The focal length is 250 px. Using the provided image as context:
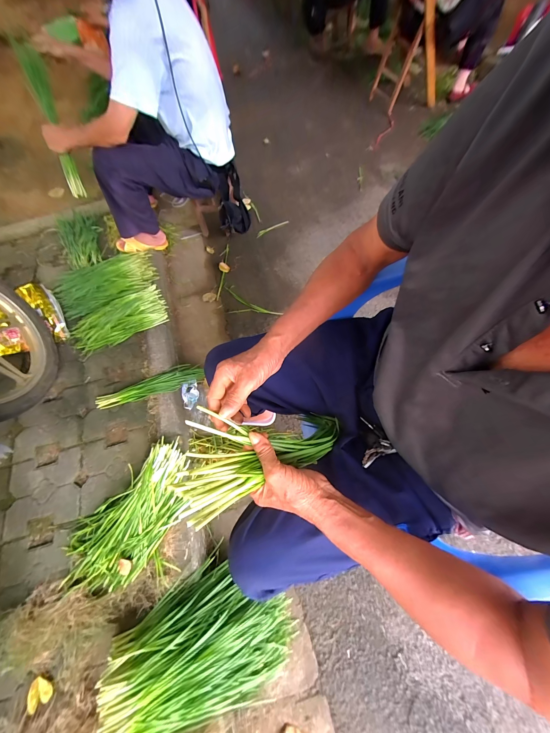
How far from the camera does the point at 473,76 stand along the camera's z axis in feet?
5.380

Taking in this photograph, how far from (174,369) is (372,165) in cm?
164.0

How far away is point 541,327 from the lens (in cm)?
16.9

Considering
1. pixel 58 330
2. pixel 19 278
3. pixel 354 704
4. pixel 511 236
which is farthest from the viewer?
pixel 19 278

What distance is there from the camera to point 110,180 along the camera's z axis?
88.3 cm

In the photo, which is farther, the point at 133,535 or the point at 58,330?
the point at 58,330

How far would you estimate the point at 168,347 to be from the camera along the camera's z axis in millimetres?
1022

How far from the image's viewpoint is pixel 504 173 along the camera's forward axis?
0.184 m

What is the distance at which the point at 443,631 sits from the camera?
0.779ft

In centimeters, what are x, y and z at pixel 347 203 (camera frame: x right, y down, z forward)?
(40.1, -89.9, 136.3)

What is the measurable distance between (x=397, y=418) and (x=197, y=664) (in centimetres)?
76.8

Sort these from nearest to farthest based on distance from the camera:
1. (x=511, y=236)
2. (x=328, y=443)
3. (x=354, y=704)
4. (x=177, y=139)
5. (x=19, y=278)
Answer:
(x=511, y=236) < (x=328, y=443) < (x=354, y=704) < (x=177, y=139) < (x=19, y=278)

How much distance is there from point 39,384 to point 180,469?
636 mm

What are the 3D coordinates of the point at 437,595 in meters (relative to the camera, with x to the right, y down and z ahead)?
(0.159, 0.224, 0.243)

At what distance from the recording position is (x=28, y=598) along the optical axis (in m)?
0.715

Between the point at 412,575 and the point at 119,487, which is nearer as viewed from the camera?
the point at 412,575

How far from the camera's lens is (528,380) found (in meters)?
0.179

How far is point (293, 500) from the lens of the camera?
0.996 feet

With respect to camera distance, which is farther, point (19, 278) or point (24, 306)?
point (19, 278)

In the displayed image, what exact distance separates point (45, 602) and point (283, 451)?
91.9cm

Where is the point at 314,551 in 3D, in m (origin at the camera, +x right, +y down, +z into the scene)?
(0.061, 0.283, 0.379)

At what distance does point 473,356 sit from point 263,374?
24.1cm

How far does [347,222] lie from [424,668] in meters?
1.688
